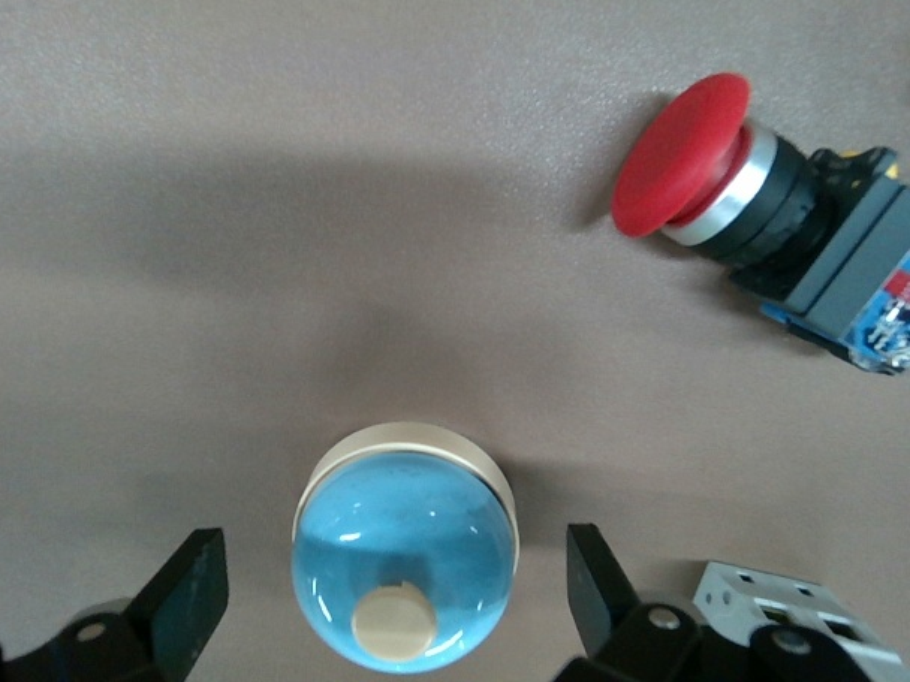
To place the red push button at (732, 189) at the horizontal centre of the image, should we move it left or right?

left

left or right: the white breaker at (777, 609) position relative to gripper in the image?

right

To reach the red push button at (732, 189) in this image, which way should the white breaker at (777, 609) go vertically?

up

